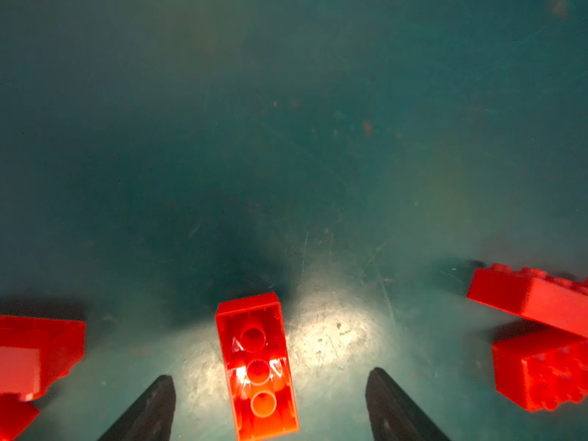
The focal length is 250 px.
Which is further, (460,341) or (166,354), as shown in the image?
(460,341)

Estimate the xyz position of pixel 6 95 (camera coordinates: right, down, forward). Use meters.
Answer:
(-0.143, -0.058, 0.110)

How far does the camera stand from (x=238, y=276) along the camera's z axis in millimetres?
136

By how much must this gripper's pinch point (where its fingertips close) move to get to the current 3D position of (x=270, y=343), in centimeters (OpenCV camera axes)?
(-0.1, 0.4, 3.2)

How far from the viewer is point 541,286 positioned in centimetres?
14.0

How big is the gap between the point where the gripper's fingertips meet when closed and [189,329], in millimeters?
63

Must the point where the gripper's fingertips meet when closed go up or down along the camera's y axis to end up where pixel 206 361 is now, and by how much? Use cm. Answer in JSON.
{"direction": "down", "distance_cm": 2.1}

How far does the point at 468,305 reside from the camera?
166 millimetres

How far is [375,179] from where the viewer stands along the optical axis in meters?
0.151

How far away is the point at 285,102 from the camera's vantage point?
0.139 metres

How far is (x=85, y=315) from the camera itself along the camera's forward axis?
12.0 cm

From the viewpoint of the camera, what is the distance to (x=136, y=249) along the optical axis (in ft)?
0.409

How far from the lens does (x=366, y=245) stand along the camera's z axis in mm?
151

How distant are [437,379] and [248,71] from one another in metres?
0.207

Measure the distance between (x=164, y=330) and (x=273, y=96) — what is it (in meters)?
0.135

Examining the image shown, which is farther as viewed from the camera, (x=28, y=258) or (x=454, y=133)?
(x=454, y=133)

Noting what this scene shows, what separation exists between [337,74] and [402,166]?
61mm

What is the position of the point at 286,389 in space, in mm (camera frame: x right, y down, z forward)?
(-4, 81, 123)

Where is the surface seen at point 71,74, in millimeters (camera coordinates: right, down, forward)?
(-113, -69, 116)

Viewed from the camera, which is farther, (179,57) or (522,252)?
(522,252)

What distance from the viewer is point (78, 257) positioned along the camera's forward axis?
0.119m

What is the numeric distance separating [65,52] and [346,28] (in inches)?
5.77

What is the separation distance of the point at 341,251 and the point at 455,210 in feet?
0.246

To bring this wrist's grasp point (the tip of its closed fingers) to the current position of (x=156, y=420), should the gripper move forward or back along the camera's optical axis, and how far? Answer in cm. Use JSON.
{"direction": "back", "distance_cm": 2.3}

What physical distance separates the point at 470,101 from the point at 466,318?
0.406 feet
